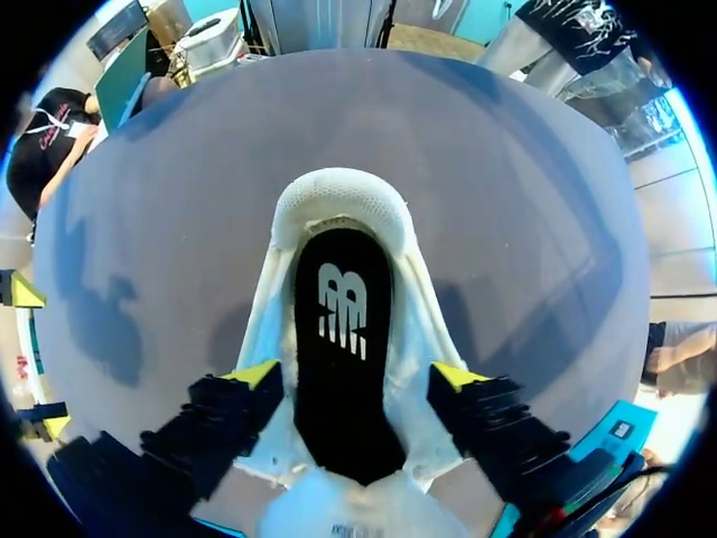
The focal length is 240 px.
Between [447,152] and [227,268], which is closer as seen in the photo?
[227,268]

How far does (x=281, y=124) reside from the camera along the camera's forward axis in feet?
0.620

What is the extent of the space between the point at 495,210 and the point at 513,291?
0.082m

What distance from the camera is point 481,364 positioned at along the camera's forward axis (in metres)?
0.187

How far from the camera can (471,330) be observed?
189mm

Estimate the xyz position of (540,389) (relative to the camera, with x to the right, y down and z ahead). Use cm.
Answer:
(21.6, 13.5, 19.1)

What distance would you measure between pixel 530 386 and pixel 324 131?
0.342m

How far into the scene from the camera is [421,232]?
191 mm

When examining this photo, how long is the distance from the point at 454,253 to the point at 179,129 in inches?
13.04

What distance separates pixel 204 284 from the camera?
17.6 centimetres

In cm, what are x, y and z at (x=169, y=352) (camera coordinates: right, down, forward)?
(-18.2, 7.6, 16.8)

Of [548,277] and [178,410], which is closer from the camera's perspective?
[178,410]

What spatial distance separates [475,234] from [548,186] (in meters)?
0.150

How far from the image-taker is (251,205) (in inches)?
7.20

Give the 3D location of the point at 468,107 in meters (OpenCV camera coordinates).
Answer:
(0.133, -0.198, 0.206)

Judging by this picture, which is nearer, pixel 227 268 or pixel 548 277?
pixel 227 268

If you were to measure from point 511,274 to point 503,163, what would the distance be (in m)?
0.123

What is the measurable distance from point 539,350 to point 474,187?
0.188m

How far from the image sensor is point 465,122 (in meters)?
0.203

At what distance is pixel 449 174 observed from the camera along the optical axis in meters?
0.197

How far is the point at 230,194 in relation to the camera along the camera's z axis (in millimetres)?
182
